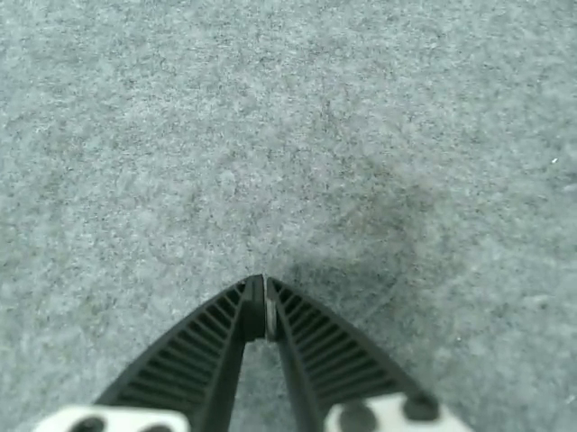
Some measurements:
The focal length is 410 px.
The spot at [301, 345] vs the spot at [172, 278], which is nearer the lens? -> spot at [301, 345]
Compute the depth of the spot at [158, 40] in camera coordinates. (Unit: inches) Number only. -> 8.8
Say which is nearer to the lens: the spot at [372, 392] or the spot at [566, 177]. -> spot at [372, 392]
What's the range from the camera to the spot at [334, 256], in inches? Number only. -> 6.8
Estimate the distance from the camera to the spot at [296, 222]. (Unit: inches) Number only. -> 7.0
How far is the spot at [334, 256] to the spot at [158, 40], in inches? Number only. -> 6.1
